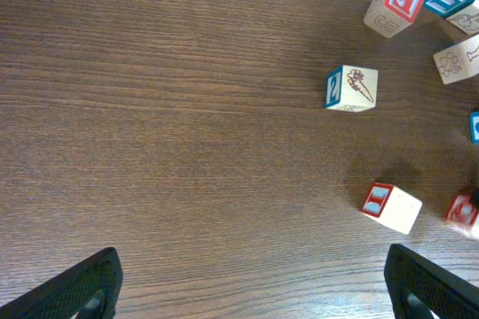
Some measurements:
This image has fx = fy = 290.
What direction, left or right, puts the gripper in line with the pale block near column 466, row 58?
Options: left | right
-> right
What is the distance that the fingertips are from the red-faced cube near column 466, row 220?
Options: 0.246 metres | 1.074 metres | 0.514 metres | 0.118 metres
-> 0.246 metres
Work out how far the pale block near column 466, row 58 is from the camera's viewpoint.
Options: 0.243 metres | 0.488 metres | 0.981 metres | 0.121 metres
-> 0.243 metres
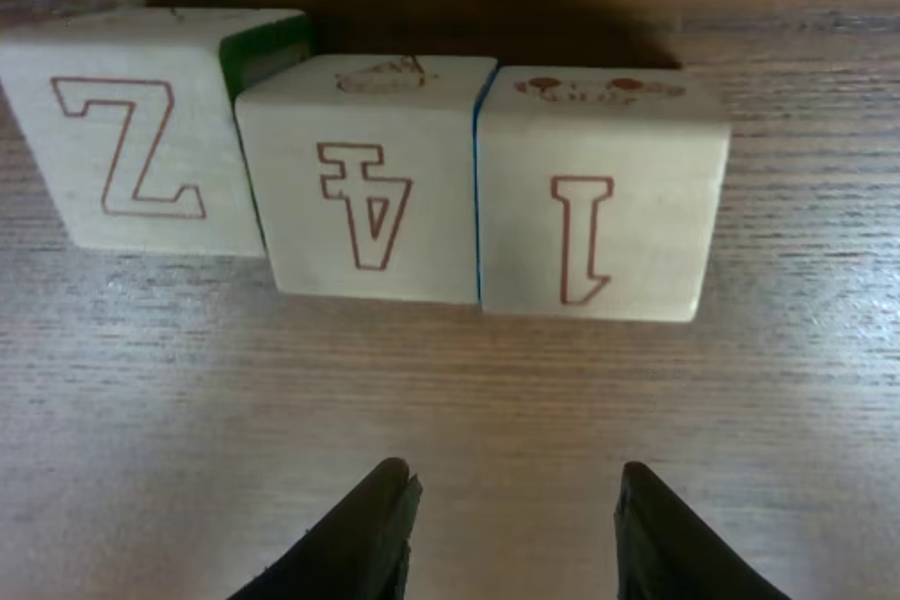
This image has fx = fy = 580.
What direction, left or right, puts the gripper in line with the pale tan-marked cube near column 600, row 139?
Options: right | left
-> right
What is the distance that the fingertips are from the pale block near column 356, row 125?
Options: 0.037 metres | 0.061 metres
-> 0.061 metres
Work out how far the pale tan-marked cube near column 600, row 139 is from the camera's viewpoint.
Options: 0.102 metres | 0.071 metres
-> 0.071 metres
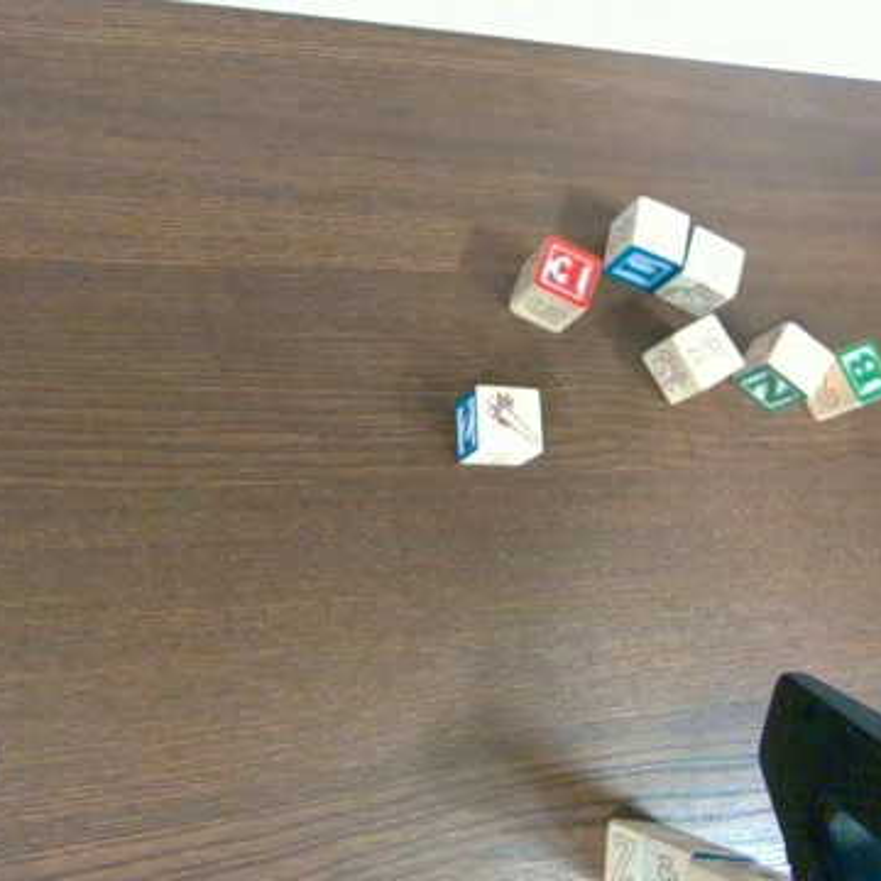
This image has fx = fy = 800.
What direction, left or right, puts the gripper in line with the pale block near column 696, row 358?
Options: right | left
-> right
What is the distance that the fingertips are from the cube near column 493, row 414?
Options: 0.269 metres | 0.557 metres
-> 0.269 metres
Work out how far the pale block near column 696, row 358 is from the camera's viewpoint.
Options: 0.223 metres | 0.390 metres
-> 0.390 metres
